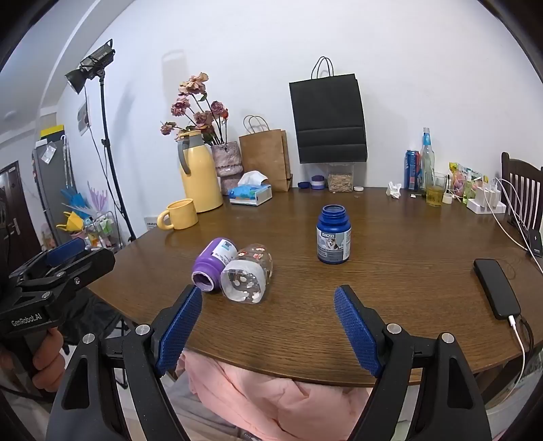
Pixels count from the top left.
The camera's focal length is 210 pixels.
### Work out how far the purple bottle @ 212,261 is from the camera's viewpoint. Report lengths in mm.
Roughly 332 millimeters from the viewpoint.

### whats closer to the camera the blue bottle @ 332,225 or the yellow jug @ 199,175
The blue bottle, by the look of it.

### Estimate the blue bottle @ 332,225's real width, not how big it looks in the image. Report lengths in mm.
roughly 60 millimeters

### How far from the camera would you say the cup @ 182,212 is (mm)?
Looks like 619 millimeters.

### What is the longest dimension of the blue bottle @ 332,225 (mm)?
I make the blue bottle @ 332,225 about 107 millimeters.

